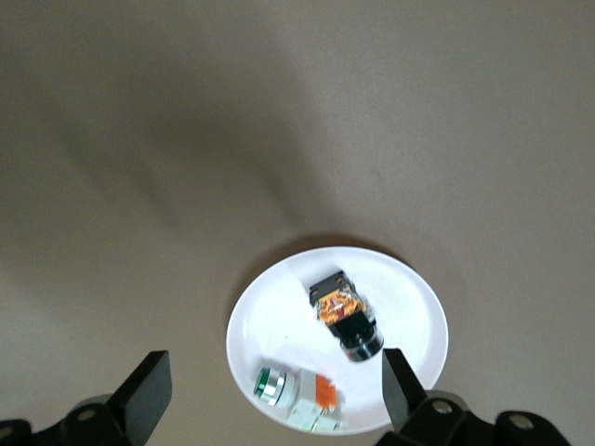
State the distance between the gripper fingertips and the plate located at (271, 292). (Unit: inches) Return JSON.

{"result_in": 5.3}

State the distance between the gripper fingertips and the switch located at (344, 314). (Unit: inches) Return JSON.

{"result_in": 4.7}

